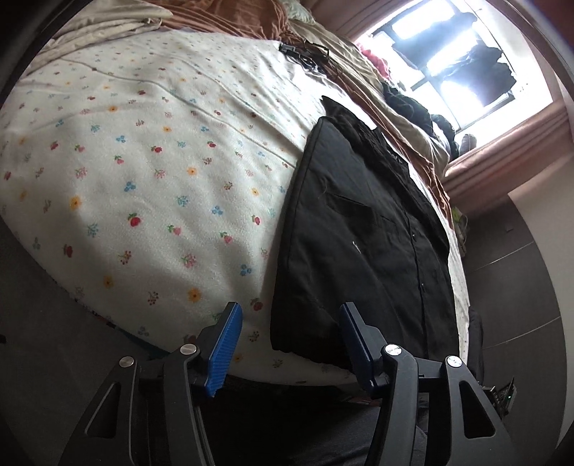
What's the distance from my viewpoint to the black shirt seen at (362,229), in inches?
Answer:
9 inches from the camera.
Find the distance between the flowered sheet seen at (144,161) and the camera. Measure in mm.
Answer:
It's about 99 millimeters away.
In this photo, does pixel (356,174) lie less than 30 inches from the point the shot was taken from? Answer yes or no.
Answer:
yes
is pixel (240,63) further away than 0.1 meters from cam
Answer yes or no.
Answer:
yes
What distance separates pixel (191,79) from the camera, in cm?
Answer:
Its depth is about 15 centimeters.
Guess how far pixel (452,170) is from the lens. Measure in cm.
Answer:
Close to 135 centimeters.
